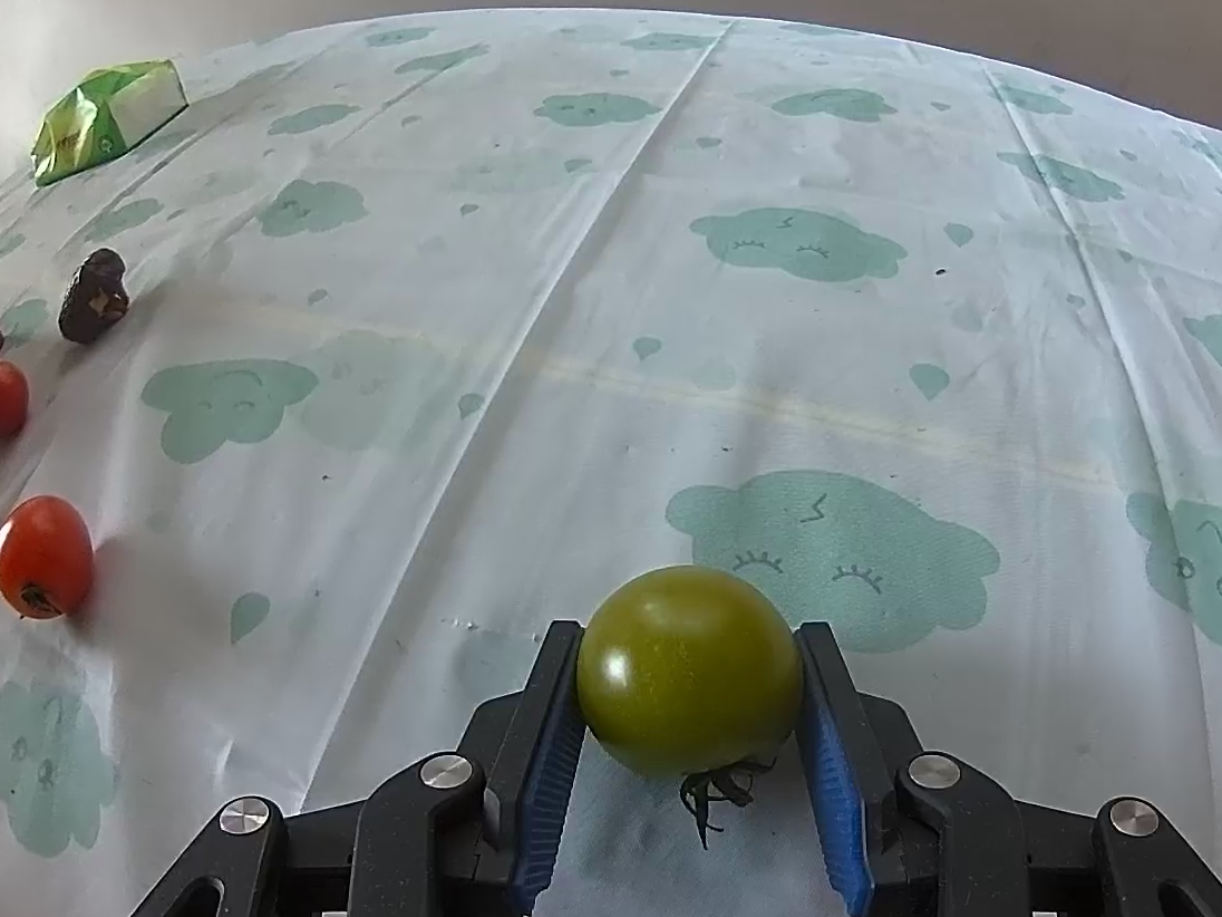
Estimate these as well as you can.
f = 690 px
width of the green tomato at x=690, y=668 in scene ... 3.7 cm
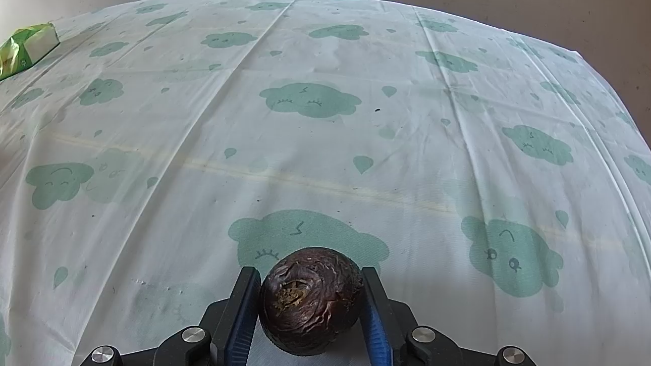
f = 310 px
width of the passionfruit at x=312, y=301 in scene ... 4.0 cm
